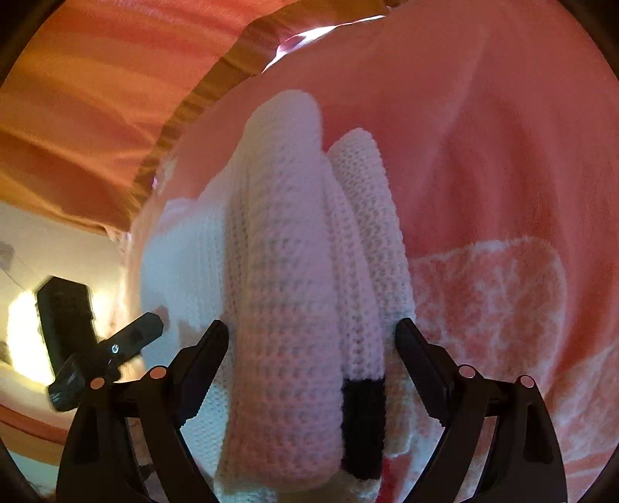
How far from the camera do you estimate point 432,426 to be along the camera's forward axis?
79 millimetres

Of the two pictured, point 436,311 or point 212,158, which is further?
point 212,158

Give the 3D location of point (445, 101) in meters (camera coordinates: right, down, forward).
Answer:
(0.093, -0.106, 0.115)

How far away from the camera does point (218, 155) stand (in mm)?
301

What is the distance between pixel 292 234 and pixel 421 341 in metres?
0.06

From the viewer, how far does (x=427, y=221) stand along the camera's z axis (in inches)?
4.41

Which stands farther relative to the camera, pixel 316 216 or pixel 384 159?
pixel 384 159

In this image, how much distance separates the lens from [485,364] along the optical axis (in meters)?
0.08

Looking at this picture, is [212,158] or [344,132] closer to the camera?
[344,132]

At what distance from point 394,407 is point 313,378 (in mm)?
50

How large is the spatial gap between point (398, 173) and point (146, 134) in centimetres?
56.2

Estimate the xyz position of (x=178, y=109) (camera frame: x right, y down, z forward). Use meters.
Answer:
(-0.275, -0.314, 0.378)

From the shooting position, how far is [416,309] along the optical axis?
10.5cm

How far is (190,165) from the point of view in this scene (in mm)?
374

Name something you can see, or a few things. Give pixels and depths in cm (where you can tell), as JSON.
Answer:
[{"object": "black band", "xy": [364, 425]}, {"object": "pink cover", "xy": [484, 135], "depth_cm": 9.7}]

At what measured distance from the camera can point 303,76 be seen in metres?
0.23

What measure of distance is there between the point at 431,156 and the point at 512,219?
0.06 metres

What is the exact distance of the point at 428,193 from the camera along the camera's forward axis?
11.4 cm
